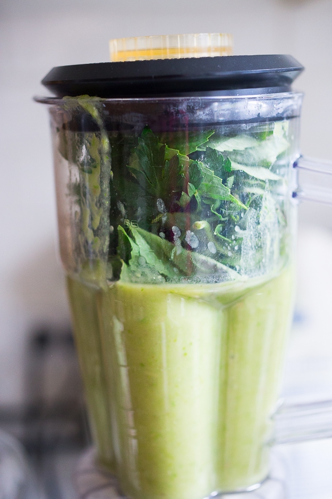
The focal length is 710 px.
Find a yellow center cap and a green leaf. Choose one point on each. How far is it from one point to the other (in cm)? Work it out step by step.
Yellow center cap: at (171, 47), depth: about 40.8 cm
Green leaf: at (178, 258), depth: about 39.2 cm
Difference across the image: about 12.2 cm
Depth difference = 40.8 - 39.2 = 1.6 cm
Straight-line distance = sqrt(difference across the image^2 + depth difference^2) = sqrt(12.2^2 + 1.6^2) = 12.3 cm
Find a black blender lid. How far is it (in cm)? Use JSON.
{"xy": [175, 76], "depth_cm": 36.4}
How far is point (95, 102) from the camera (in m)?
0.384
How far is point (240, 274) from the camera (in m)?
0.405
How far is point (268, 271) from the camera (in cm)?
41.8
